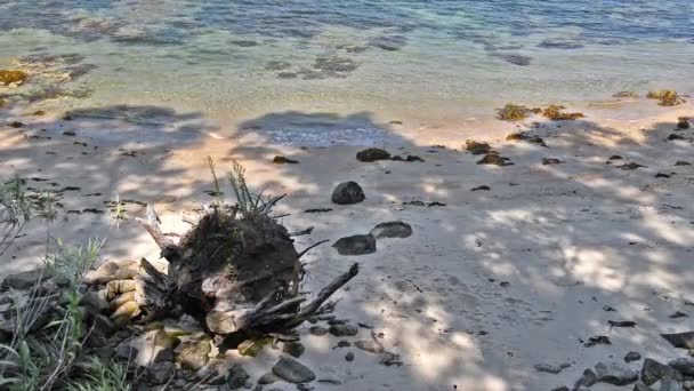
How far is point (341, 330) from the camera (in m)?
4.180
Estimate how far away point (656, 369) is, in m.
3.730
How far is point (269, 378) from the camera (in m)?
3.684
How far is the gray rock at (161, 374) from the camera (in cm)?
365.1
